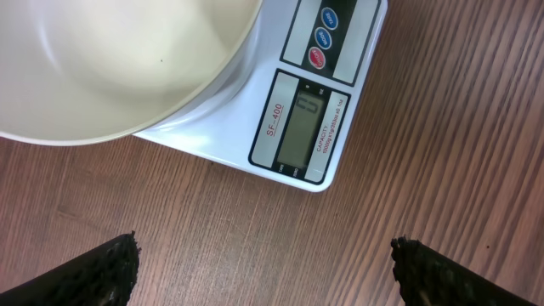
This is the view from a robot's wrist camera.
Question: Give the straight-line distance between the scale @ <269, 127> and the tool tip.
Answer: 10.7cm

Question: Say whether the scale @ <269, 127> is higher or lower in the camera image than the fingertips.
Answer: higher

